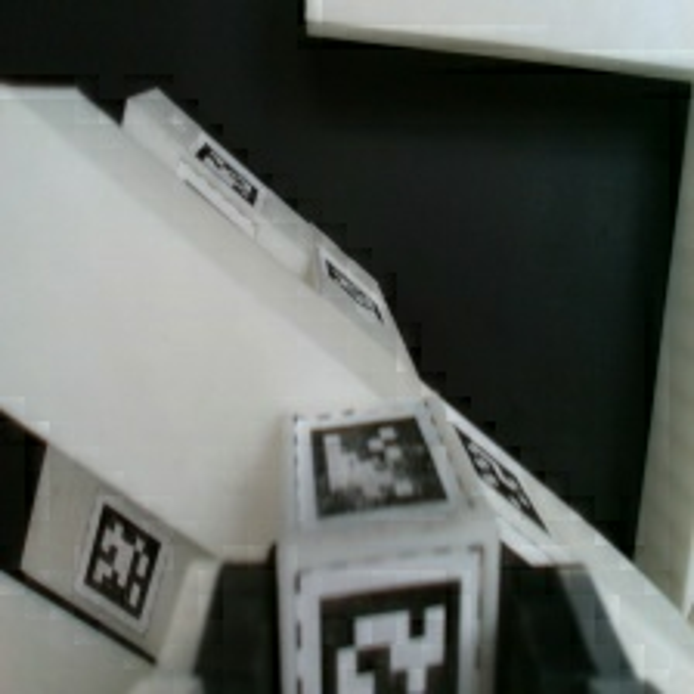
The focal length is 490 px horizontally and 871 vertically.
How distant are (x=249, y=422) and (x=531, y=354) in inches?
5.36

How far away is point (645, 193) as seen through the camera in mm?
195

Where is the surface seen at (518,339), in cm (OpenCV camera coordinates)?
(6.9, -0.1, 20.3)

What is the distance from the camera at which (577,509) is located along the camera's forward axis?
0.215 meters

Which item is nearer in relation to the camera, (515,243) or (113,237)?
(113,237)

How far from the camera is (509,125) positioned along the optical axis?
0.191 m

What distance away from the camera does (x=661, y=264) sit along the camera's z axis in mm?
199

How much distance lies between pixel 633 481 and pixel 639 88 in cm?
9.2

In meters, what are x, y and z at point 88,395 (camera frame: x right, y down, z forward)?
(-0.056, 0.006, 0.105)

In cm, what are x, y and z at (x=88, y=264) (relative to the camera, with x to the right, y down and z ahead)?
(-5.5, -0.9, 10.2)

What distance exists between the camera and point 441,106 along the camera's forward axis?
188 millimetres

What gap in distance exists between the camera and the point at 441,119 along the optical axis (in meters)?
0.189

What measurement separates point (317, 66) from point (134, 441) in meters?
0.109

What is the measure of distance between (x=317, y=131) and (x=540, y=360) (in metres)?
0.106

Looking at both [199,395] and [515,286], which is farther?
[515,286]

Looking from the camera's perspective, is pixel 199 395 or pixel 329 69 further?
pixel 329 69

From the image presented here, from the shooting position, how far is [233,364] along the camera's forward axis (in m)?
0.108

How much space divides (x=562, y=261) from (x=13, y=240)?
18.3cm

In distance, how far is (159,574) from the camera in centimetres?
16.8

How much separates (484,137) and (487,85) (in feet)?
0.036

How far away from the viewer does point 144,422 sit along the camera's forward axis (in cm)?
10.7
